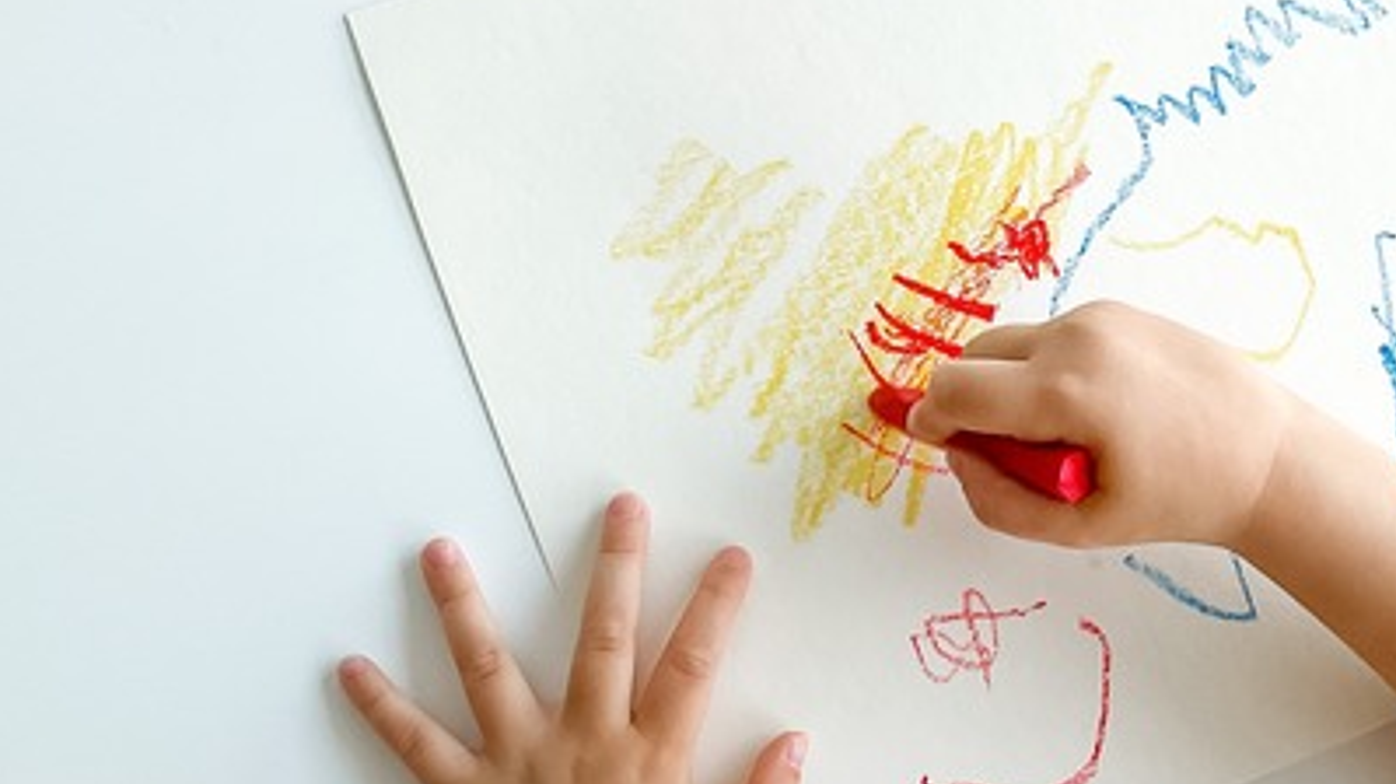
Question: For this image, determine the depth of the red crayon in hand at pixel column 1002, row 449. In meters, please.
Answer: I'd say 0.620 meters.

